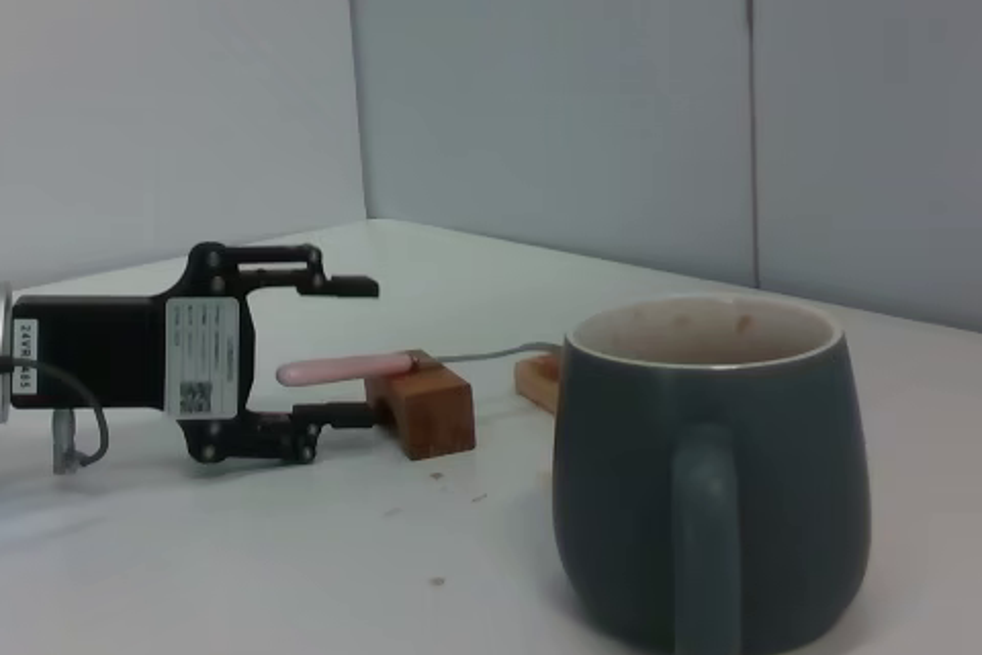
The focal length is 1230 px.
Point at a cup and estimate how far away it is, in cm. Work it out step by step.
Pixel: (715, 512)
Edge pixels: (555, 481), (866, 481)
Size in the image = 866 - 555 = 311 px
True size ~ 8.6 cm
Distance from the camera = focal length * true size / size in the image = 1230 * 8.6 / 311 = 34.0 cm
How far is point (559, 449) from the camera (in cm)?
37.1
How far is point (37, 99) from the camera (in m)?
0.907
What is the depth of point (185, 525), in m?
0.476
